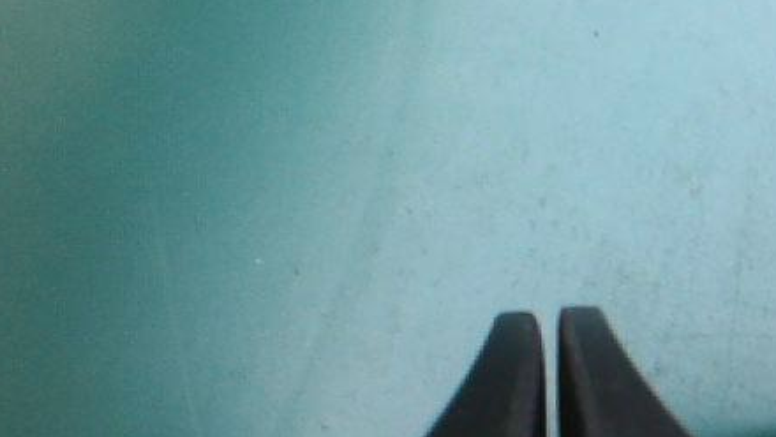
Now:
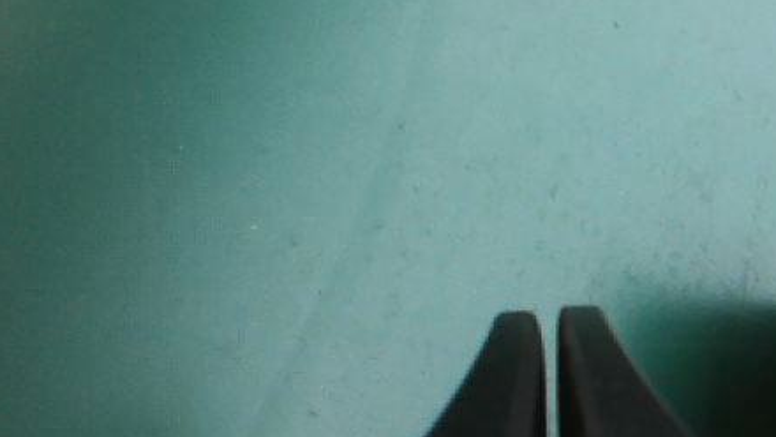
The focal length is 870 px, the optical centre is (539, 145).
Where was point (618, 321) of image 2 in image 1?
[616, 319]
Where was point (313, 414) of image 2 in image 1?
[323, 428]
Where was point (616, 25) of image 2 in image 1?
[596, 34]
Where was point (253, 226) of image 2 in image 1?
[256, 259]
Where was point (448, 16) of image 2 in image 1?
[430, 43]
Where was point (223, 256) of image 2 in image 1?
[230, 289]
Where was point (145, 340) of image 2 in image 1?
[164, 372]
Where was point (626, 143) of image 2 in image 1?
[613, 147]
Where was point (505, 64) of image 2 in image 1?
[488, 83]
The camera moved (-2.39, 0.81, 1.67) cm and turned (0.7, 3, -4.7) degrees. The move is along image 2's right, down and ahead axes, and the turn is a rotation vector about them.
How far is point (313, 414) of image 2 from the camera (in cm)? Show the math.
In image 1: (323, 428)
Lens distortion: small
Corrected for the turn = (323, 428) rotated by (-0.7, -3, 4.7) degrees = (250, 423)
Shift in x = 250 - 313 = -63 px
Pixels from centre = 250 - 539 = -289 px
Depth = (focal length · move right - pixels from centre · move ahead) / shift = (870 · (-2.39) - (-289) · 1.67) / (-63) = (-2079.3 - (-482.63)) / (-63) = -1596.67 / (-63) = 25.3 cm
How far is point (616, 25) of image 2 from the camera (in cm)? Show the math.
In image 1: (596, 34)
Lens distortion: small
Corrected for the turn = (596, 34) rotated by (-0.7, -3, 4.7) degrees = (559, 48)
Shift in x = 559 - 616 = -57 px
Pixels from centre = 559 - 539 = 20 px
Depth = (focal length · move right - pixels from centre · move ahead) / shift = (870 · (-2.39) - 20 · 1.67) / (-57) = (-2079.3 - 33.4) / (-57) = -2112.7 / (-57) = 37.1 cm
